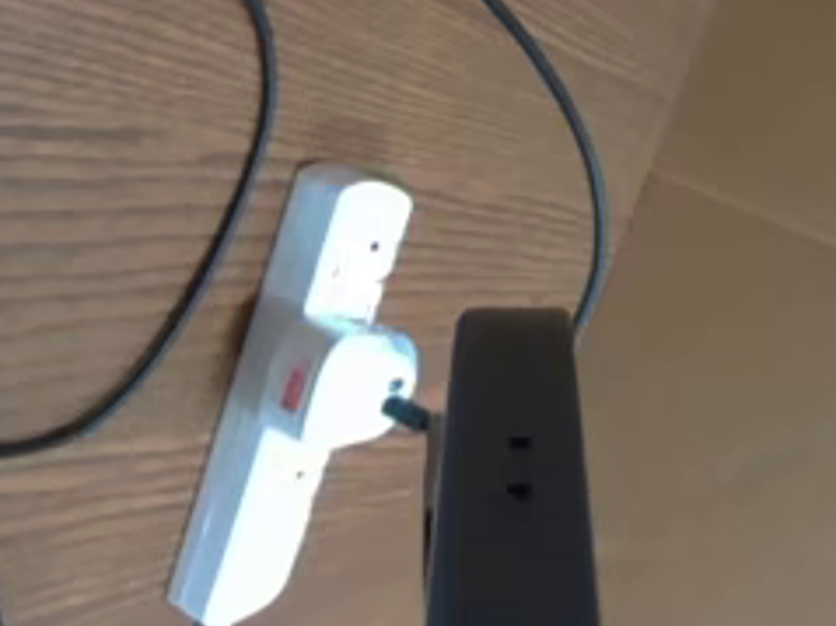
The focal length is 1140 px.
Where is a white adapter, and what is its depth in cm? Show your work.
Position in the image: (323, 368)
Edges: (231, 383), (384, 431)
Apparent span = √((384 − 231)² + (431 − 383)²) = 160 px
Actual span ≈ 6.6 cm
Depth = focal length × actual span ÷ apparent span = 1140 × 6.6 ÷ 160 = 47.0 cm
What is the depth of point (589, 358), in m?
0.83
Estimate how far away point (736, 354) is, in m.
0.79
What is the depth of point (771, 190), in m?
0.77
